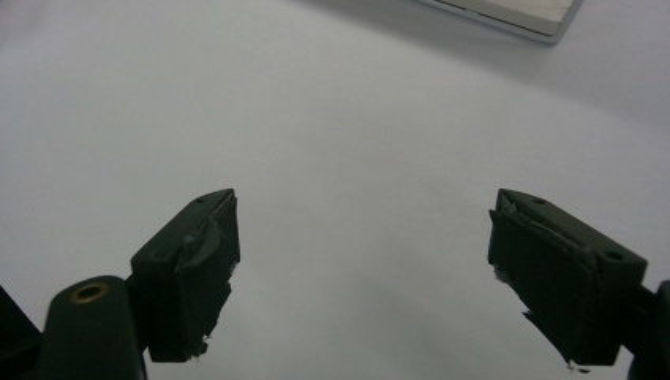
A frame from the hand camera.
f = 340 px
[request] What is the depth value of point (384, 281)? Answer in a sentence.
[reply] The camera sees point (384, 281) at a depth of 162 mm.
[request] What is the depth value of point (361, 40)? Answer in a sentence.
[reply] The camera sees point (361, 40) at a depth of 245 mm.
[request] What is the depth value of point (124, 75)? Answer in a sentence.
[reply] The camera sees point (124, 75) at a depth of 246 mm.
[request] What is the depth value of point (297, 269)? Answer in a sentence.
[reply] The camera sees point (297, 269) at a depth of 167 mm.
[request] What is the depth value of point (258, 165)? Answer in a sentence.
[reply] The camera sees point (258, 165) at a depth of 199 mm.
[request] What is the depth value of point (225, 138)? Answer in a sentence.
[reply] The camera sees point (225, 138) at a depth of 211 mm.
